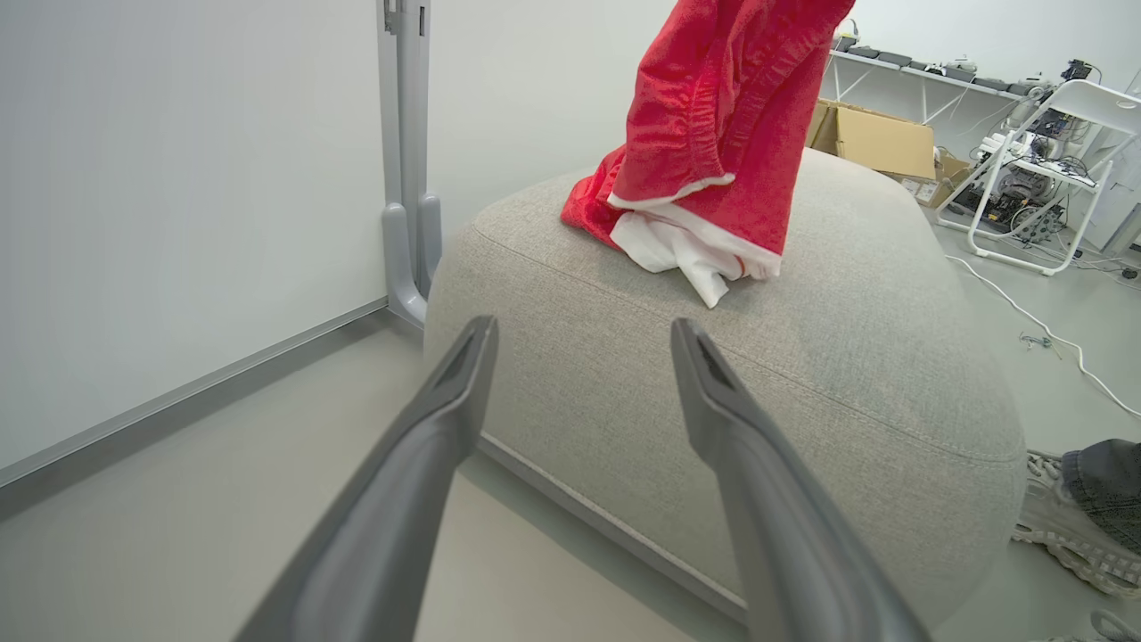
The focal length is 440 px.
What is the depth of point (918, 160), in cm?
161.7
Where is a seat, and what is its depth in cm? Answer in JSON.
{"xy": [595, 381], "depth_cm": 37.3}
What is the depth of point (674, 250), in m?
0.362
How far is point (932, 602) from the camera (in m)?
0.308
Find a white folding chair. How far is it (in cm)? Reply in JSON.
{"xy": [1052, 168], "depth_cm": 202.1}
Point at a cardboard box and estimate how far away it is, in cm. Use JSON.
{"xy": [874, 138], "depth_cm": 153.0}
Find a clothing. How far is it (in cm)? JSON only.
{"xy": [712, 135], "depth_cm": 29.0}
